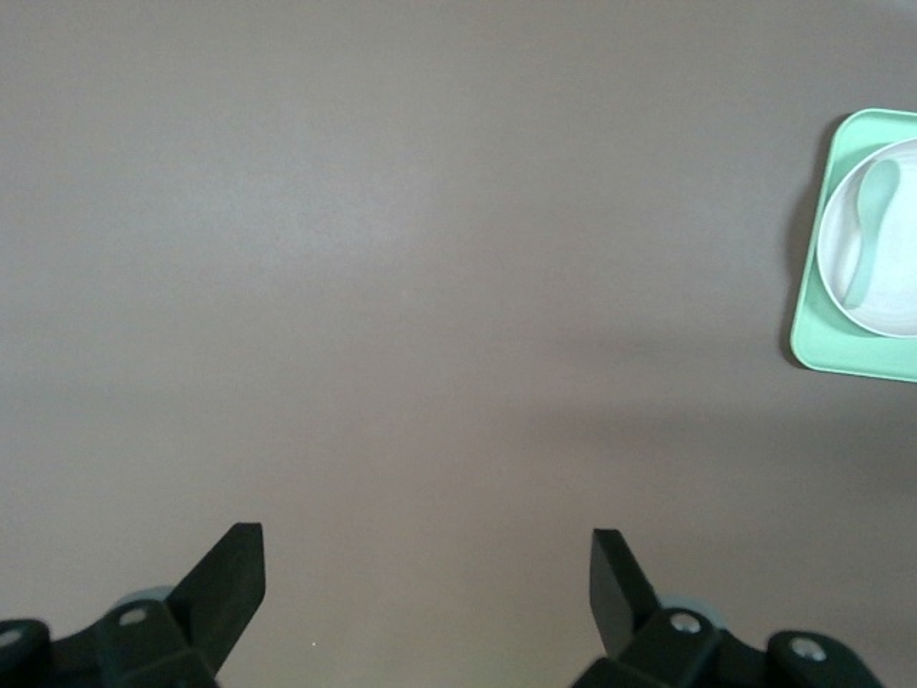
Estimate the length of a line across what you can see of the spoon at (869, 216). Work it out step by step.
Actual span ~ 14.5 cm
Opposite edges: (844, 305), (886, 159)
Apparent span = sqrt((886 - 844)**2 + (305 - 159)**2) = 152 px
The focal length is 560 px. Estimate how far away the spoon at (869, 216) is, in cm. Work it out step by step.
Distance from the camera = focal length * actual span / apparent span = 560 * 14.5 / 152 = 53.4 cm
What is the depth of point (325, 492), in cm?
63.1
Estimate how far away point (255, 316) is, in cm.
60.6
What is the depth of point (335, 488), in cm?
63.0
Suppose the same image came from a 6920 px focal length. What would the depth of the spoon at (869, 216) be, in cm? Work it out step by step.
Distance from the camera = focal length * actual span / apparent span = 6920 * 14.5 / 152 = 660.1 cm
